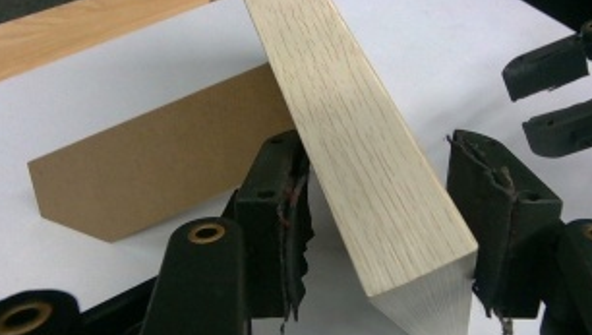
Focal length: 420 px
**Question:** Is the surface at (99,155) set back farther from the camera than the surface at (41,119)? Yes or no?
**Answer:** No.

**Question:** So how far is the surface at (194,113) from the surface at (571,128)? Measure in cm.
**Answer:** 19.4

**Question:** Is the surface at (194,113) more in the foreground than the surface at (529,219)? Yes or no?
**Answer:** No.

